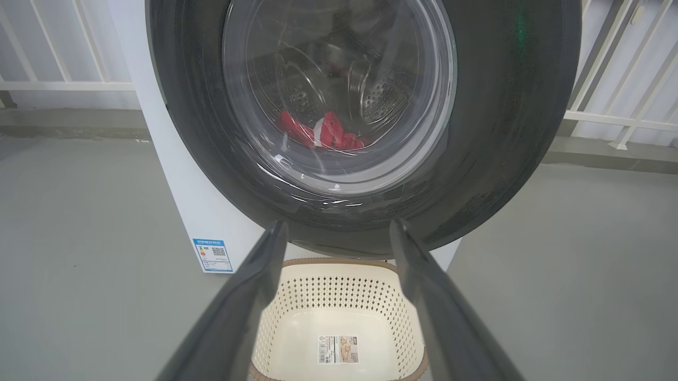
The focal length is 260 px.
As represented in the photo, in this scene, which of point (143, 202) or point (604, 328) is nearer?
point (604, 328)

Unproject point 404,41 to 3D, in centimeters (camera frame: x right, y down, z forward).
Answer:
(9.6, -24.6, 37.8)

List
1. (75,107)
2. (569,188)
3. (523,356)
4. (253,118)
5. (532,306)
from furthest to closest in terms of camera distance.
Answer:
(75,107) > (569,188) > (532,306) > (523,356) > (253,118)

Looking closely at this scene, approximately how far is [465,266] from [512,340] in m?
0.212

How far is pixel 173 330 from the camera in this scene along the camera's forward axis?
54.7 cm

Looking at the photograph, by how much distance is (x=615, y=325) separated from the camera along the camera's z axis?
0.602 meters

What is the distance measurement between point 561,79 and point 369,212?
1.005 feet

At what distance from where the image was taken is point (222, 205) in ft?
1.675

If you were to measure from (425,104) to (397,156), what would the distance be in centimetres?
9.4

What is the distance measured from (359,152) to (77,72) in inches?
63.08

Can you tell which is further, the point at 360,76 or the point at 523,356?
the point at 523,356

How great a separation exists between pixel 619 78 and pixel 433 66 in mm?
1670

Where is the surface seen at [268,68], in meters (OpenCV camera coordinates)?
(-0.118, -0.226, 0.418)

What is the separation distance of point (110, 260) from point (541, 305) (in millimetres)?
1154

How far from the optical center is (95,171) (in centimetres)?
104.9

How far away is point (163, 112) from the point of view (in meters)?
0.397

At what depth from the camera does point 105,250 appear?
717mm

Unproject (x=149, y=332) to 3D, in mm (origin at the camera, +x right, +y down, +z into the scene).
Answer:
(-413, 274, 540)

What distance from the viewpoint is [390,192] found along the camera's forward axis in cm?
43.9

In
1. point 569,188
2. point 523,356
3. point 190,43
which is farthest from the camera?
point 569,188

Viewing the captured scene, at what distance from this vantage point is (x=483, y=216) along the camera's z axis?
12.17 inches

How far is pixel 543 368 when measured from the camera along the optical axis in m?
0.519

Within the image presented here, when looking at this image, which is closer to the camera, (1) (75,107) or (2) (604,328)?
(2) (604,328)
